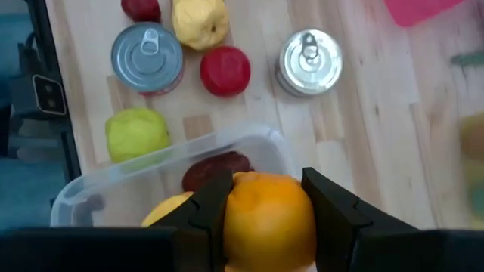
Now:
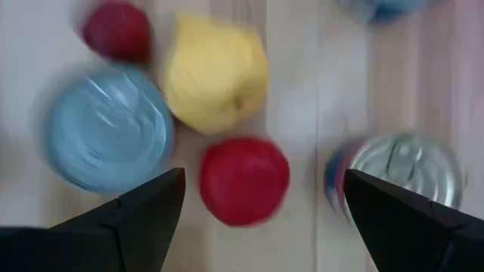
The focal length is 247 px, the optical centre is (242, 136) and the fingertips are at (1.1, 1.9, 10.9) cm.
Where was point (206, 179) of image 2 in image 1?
[204, 71]
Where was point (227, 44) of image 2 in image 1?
out of view
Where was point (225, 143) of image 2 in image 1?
[211, 52]
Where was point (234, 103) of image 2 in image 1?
[211, 28]
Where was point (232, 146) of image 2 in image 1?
[215, 51]
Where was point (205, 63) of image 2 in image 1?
[192, 5]
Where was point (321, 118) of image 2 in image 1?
[265, 39]
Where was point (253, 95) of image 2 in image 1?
[220, 23]
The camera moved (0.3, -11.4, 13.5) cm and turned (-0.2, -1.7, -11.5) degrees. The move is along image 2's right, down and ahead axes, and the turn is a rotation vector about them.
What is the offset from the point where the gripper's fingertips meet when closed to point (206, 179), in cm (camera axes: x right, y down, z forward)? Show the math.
In image 1: (204, 71)
Lens distortion: small
Corrected for the turn = (204, 71) rotated by (0.2, 1.7, 11.5) degrees = (225, 65)
Shift in y = 65 - 179 = -114 px
Pixels from centre = 65 - 136 = -71 px
Depth = (focal length · move down - pixels from centre · move ahead) / shift = (247 · (-11.4) - (-71) · 13.5) / (-114) = (-2815.8 - (-958.5)) / (-114) = -1857.3 / (-114) = 16.3 cm
Right of the camera = (x - centre x) · depth / focal length = (206 - 242) · 16.3 / 247 = -2.4 cm
Down from the camera = (y - centre y) · depth / focal length = (179 - 136) · 16.3 / 247 = 2.8 cm
From the fingertips = (right, down, depth) - fingertips = (-2.4, 2.8, 16.3) - (1.1, 1.9, 10.9) = (-3.5, 0.9, 5.4) cm
Between the fingers? no
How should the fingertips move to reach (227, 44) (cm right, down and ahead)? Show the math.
In image 1: out of view, so can't triangulate
Estimated depth ≈ 14.4 cm
Right of the camera = (x - centre x) · depth / focal length = (227 - 242) · 14.4 / 247 = -0.9 cm
Down from the camera = (y - centre y) · depth / focal length = (44 - 136) · 14.4 / 247 = -5.4 cm
From the fingertips = (right, down, depth) - fingertips = (-0.9, -5.4, 14.4) - (1.1, 1.9, 10.9) = (-2.0, -7.3, 3.5) cm
Between the fingers? no
